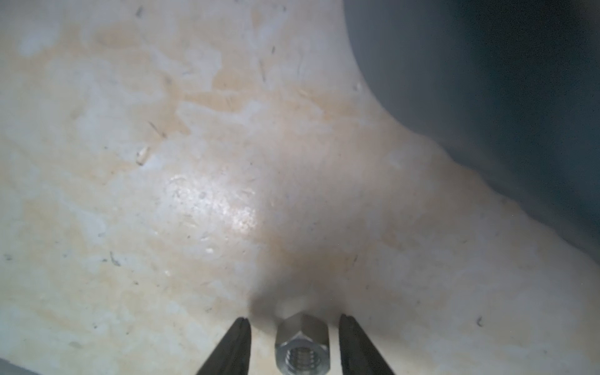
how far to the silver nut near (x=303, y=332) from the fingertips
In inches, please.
~0.3 in

